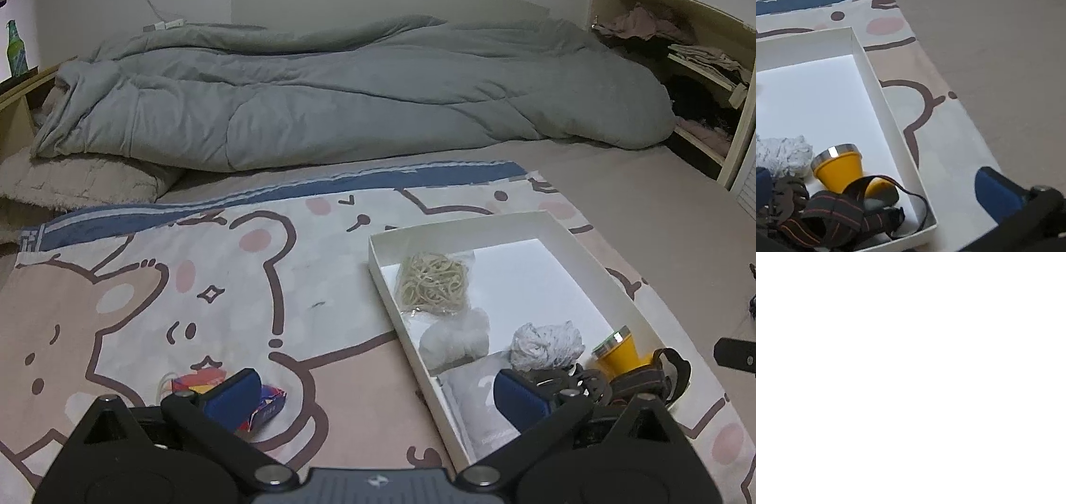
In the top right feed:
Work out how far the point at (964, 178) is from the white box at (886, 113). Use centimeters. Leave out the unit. 11.5
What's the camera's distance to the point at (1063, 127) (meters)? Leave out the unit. 0.429
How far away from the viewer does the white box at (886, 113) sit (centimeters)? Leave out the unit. 36.5
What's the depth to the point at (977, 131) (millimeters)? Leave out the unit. 371
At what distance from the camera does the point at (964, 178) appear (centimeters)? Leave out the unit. 34.0
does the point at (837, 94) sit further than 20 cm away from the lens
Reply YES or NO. YES
